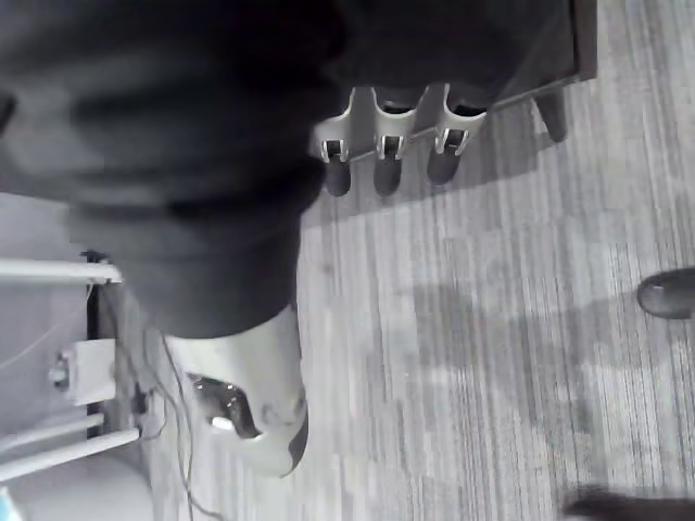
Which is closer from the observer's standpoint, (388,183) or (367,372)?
(388,183)

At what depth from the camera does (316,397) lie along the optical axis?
2.868 ft

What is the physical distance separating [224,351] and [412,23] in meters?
0.07

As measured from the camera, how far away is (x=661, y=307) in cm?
50.4

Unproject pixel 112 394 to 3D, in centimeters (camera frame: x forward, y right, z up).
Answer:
(148.4, -102.4, -55.8)

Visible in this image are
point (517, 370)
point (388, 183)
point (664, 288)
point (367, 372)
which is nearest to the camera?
point (388, 183)

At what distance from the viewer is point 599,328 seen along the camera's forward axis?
55.9cm

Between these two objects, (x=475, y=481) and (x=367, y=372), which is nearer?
(x=475, y=481)

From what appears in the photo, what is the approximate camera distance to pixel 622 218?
0.56 m

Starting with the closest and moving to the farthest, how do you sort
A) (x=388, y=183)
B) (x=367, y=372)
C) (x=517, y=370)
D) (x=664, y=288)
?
1. (x=388, y=183)
2. (x=664, y=288)
3. (x=517, y=370)
4. (x=367, y=372)

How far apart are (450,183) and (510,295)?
0.28m

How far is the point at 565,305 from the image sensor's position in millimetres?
590

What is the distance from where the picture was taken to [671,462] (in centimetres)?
48.8

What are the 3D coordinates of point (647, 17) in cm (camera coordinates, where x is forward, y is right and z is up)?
(56.0, 55.1, 45.2)

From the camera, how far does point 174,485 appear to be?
3.774ft

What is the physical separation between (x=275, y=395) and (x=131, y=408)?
1.64m

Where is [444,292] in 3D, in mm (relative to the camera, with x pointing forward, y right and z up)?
(716, 233, -45)

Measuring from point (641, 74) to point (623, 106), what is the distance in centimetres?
6.1

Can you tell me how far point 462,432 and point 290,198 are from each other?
29.12 inches

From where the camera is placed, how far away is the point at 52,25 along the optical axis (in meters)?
0.04

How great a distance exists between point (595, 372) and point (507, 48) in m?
0.67

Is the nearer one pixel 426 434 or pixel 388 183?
pixel 388 183

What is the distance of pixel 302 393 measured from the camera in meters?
0.09
